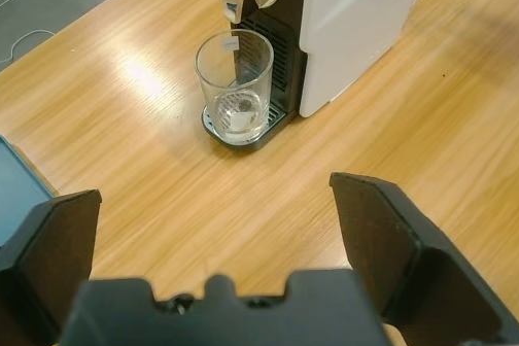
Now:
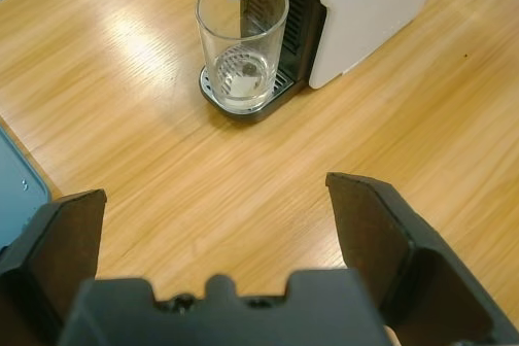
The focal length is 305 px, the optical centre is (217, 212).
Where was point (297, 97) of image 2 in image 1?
[290, 125]
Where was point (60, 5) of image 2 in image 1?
[76, 58]
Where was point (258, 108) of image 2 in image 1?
[256, 138]
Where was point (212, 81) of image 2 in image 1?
[213, 118]
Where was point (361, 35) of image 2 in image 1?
[343, 68]
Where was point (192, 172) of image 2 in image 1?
[200, 198]
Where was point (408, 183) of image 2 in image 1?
hidden
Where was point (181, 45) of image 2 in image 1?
[184, 86]
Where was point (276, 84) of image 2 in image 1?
[270, 117]
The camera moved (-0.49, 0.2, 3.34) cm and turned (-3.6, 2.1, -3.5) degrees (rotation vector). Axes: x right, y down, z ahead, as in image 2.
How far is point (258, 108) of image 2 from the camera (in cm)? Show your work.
Match in image 1: (256, 138)
Lens distortion: small
Corrected for the turn = (256, 138) rotated by (3.6, -2.1, 3.5) degrees = (250, 120)
Disparity in y = 120 - 108 = 12 px
Pixels from centre = 120 - 212 = -92 px
Depth = (focal length × move down - pixels from centre × move ahead) / disparity = (305 × 0.2 - (-92) × 3.34) / 12 = (61 - (-307.28)) / 12 = 368.28 / 12 = 30.7 cm
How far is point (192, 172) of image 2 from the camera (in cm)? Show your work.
Match in image 1: (200, 198)
Lens distortion: small
Corrected for the turn = (200, 198) rotated by (3.6, -2.1, 3.5) degrees = (190, 177)
Disparity in y = 177 - 172 = 5 px, too small to triangulate
Depth by eye ≈ 31.0 cm
